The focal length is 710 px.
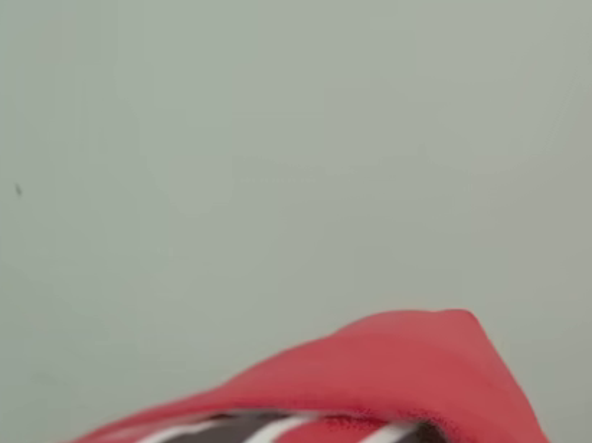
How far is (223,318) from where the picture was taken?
2.026 ft

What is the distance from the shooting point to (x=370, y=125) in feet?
2.006

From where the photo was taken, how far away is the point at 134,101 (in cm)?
57.9

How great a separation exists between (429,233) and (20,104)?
0.334m

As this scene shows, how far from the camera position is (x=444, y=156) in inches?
24.65

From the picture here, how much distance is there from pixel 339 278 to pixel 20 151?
261 mm

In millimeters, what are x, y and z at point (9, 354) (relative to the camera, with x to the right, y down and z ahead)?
(-229, 109, 591)

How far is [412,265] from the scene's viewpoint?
0.638 m

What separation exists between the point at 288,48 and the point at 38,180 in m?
0.215

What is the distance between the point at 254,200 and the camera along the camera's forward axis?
605 mm

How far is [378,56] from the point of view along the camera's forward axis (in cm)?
60.4

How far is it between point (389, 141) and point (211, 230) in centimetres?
16.7

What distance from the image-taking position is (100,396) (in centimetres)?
61.0

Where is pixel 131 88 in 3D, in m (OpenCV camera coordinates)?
(-0.121, -0.095, 0.577)

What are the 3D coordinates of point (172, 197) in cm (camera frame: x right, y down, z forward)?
(-9.8, -1.6, 59.5)

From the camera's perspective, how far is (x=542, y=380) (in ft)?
2.222

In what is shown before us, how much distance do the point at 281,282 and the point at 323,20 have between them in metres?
0.213
